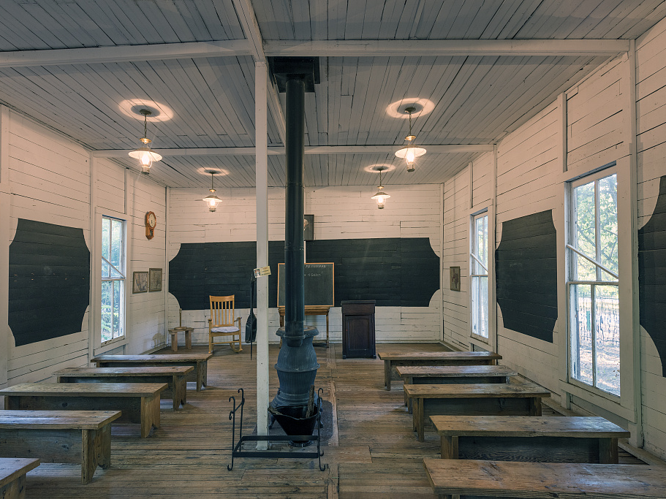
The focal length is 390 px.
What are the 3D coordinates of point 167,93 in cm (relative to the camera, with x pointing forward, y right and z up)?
(426, -185, 174)

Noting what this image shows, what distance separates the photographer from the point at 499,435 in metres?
2.75

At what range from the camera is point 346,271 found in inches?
346

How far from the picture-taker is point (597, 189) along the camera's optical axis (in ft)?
13.2

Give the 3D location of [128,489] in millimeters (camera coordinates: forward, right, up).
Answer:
(2781, -1497, -1752)

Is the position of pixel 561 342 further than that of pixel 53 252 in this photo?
No

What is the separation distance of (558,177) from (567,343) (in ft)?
6.11

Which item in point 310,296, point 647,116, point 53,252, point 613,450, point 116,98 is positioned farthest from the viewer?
point 310,296

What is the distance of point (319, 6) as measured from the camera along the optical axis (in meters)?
2.95

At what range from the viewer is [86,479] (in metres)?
2.84

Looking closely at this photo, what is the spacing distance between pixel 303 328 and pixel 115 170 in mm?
5193

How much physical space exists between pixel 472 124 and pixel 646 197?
251 cm

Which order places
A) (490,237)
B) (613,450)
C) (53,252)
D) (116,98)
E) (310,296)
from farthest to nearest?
(310,296) > (490,237) > (53,252) > (116,98) > (613,450)

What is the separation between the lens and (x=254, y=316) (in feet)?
12.0

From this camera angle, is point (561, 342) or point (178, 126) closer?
point (561, 342)

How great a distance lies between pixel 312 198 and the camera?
29.1 feet

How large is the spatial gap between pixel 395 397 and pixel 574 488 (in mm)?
2924

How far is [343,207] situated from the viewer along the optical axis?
888 centimetres

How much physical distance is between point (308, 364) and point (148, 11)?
10.5 feet

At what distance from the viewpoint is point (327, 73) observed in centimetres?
388

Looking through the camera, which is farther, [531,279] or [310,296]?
[310,296]

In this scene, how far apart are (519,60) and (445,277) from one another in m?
5.44

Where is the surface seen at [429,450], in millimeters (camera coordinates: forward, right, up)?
(3432, 848, -1773)
